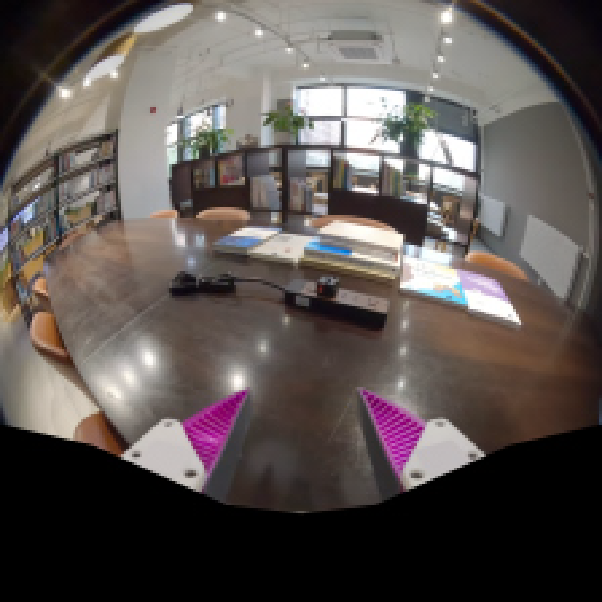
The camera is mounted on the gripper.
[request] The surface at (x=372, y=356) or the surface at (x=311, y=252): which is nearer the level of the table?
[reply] The surface at (x=372, y=356).
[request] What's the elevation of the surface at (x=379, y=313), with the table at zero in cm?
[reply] Roughly 2.7 centimetres.
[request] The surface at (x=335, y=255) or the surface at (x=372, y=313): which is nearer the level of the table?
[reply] The surface at (x=372, y=313).
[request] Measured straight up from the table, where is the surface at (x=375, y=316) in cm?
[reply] Roughly 2.0 centimetres.
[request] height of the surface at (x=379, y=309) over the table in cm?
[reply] Roughly 3.3 centimetres.
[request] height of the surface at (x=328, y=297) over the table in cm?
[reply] Roughly 3.2 centimetres.
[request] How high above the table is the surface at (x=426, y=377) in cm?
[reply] Roughly 0.0 centimetres.
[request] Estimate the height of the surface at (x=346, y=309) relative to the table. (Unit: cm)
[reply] Roughly 2.0 centimetres.
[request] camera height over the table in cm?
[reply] Roughly 28.1 centimetres.
